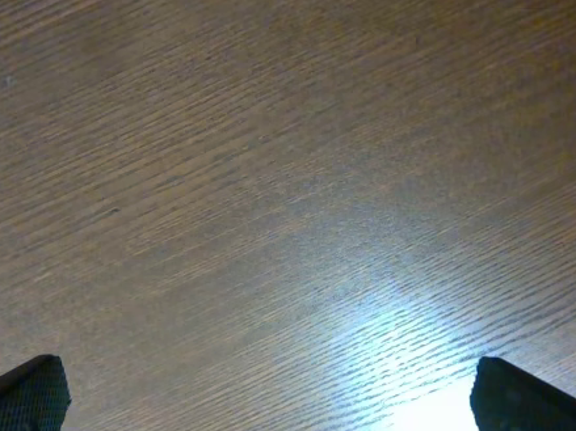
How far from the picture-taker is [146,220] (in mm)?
215

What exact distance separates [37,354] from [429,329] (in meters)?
0.22

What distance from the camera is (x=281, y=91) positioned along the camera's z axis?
217 millimetres

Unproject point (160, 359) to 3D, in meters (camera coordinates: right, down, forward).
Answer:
(-0.070, 0.079, 0.229)

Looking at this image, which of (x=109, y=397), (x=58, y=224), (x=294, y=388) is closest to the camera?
(x=58, y=224)

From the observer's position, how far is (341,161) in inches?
9.06

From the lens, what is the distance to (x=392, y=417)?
0.27 metres

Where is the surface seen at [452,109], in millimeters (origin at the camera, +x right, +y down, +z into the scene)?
(89, -58, 237)

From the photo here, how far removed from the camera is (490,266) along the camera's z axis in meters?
0.26

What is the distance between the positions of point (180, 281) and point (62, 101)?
0.348 ft

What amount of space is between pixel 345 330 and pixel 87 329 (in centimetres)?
14.3

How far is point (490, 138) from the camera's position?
24.4cm

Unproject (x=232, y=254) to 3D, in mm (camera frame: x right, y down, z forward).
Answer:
(-30, 21, 227)

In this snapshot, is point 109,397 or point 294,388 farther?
point 294,388

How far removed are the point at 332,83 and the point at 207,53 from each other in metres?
0.07

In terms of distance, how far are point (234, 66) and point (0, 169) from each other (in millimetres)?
124

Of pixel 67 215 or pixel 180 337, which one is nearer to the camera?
pixel 67 215

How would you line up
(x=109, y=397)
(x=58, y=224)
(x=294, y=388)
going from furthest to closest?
(x=294, y=388)
(x=109, y=397)
(x=58, y=224)

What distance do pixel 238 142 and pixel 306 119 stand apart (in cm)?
3.7

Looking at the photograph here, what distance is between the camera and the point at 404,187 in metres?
0.24

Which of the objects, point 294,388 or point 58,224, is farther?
point 294,388

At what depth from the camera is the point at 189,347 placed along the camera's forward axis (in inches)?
9.11

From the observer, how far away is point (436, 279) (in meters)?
0.25
